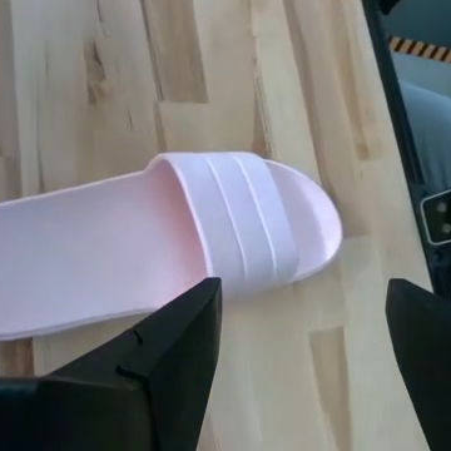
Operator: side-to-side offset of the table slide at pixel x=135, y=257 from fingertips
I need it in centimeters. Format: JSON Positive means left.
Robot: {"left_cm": 10}
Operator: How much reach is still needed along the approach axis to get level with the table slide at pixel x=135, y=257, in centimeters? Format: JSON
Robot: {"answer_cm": 14}
